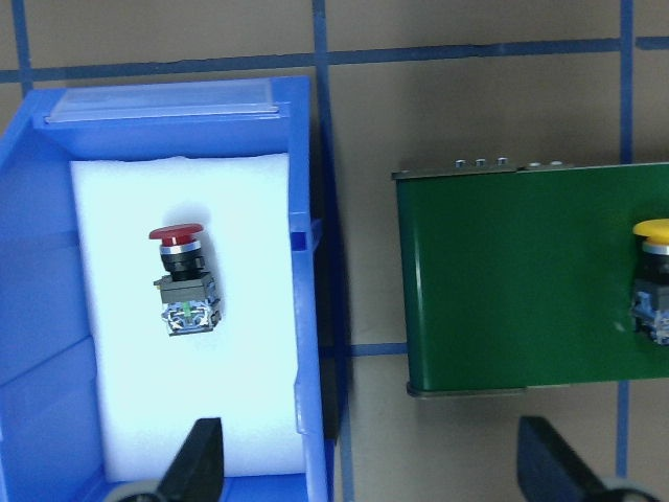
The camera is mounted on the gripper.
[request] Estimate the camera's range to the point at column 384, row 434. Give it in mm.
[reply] 419
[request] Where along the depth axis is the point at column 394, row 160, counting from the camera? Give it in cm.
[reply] 39
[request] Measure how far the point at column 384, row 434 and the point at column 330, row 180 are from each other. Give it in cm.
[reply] 22
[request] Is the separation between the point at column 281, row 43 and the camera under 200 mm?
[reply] no
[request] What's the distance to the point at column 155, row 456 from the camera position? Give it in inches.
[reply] 15
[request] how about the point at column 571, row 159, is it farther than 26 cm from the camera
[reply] yes
